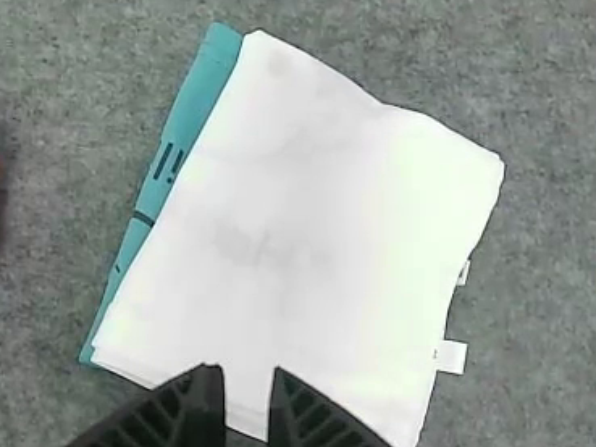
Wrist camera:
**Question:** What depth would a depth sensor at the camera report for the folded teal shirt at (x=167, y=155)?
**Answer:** 32.8 cm.

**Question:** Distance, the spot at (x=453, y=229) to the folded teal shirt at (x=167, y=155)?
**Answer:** They're about 13.3 cm apart.

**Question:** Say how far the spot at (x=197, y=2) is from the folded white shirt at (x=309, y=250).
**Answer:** Roughly 15.2 cm in a straight line.

